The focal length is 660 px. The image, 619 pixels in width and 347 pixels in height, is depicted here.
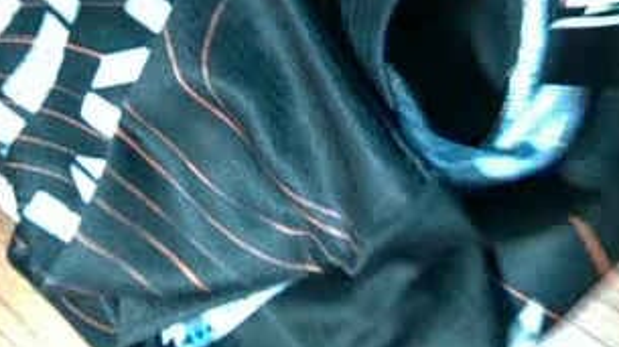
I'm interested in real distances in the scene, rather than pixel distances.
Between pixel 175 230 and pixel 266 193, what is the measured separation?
28 millimetres

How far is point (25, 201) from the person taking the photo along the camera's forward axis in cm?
18.5

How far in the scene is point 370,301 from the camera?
165mm

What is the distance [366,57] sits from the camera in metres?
0.137

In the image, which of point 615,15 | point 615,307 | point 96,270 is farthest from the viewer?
point 96,270

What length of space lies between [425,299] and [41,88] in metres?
0.111

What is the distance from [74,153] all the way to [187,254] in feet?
0.131

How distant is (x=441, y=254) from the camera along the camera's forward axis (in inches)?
6.09

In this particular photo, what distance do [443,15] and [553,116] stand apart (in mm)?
32

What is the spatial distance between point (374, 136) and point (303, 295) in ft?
0.180

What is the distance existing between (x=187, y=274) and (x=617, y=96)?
0.109 metres

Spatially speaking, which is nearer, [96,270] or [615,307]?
[615,307]

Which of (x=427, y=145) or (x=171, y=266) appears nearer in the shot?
(x=427, y=145)

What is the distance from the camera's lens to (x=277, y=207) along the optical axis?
151 millimetres

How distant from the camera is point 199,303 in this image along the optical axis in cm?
17.1

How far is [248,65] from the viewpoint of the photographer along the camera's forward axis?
0.474 ft

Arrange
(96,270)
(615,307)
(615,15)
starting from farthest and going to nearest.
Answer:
(96,270), (615,307), (615,15)

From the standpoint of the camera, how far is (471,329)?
0.157 metres

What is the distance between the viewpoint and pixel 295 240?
153 mm

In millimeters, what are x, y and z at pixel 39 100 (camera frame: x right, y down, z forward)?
(-69, -19, 177)

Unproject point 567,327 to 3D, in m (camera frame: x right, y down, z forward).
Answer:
(0.063, 0.038, 0.154)

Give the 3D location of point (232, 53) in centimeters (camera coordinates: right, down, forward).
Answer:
(-1.6, -2.6, 14.6)

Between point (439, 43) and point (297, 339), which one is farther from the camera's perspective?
point (297, 339)
